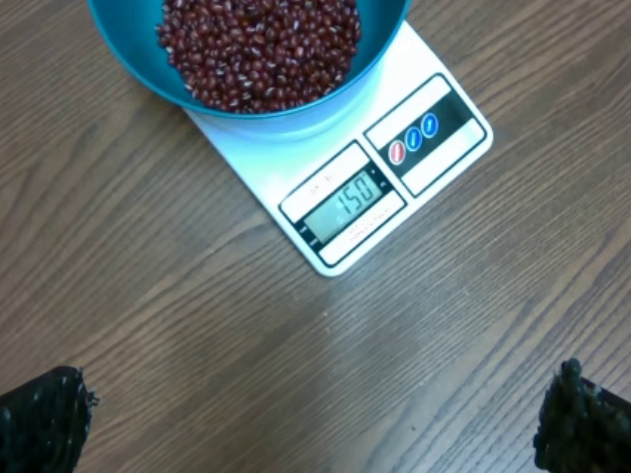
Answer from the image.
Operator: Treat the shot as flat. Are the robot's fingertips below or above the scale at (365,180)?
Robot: Below.
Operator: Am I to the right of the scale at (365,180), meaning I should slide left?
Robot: Nope.
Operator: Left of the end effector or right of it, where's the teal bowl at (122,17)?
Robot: Left.
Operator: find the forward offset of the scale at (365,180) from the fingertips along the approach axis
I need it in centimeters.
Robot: About 22.6 centimeters.
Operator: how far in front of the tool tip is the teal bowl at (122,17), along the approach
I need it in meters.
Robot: About 0.207 meters.
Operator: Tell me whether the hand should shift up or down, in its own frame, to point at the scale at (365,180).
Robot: Down.
